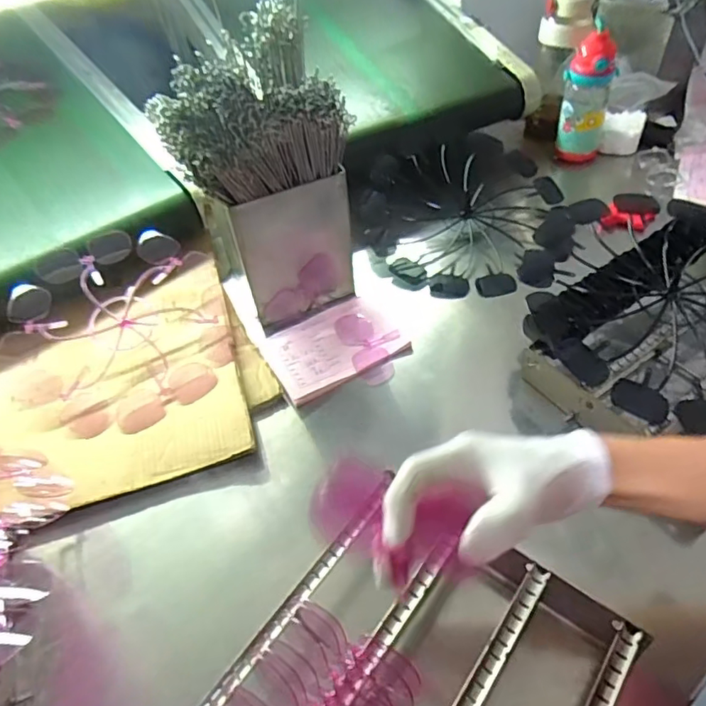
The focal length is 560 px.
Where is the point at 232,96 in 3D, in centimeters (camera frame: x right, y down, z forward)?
(-11.5, -24.5, 53.1)

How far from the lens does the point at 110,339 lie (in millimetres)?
715

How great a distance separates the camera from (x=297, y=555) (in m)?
0.583

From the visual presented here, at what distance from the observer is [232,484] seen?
624mm

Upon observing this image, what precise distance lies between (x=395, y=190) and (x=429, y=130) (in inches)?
5.66

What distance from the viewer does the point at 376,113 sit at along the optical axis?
925 millimetres

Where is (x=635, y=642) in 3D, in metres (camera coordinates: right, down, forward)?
(0.220, 0.226, 0.429)

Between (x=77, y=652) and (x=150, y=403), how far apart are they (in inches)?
10.49

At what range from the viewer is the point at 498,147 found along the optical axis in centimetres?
96.5

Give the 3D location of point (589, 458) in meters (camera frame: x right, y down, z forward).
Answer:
(0.156, 0.070, 0.364)

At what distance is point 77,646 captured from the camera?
20.97 inches

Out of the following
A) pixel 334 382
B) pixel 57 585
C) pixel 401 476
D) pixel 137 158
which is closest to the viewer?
pixel 401 476

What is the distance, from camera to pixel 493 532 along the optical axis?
0.317 metres

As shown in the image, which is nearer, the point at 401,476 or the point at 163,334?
the point at 401,476

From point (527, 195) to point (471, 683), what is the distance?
73.0cm

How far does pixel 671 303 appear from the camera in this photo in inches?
24.40

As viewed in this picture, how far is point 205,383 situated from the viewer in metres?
0.694

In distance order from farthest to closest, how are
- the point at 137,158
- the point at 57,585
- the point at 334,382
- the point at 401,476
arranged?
the point at 137,158
the point at 334,382
the point at 57,585
the point at 401,476

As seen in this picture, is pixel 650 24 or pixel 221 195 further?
pixel 650 24

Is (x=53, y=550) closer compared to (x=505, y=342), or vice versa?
(x=53, y=550)

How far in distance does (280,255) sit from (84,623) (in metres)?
0.459

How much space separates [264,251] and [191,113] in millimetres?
196

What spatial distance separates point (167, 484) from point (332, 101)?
0.450 m
